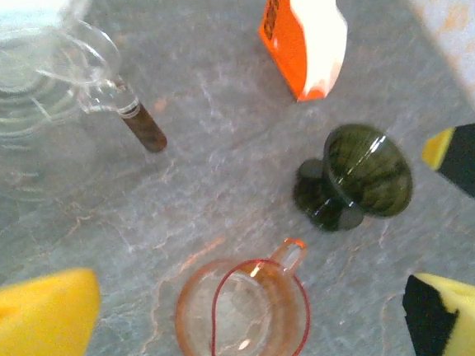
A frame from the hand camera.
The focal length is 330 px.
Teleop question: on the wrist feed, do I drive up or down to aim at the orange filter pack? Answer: up
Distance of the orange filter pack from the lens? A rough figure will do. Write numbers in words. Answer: thirty-eight centimetres
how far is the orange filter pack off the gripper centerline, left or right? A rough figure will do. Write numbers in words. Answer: six centimetres to the right
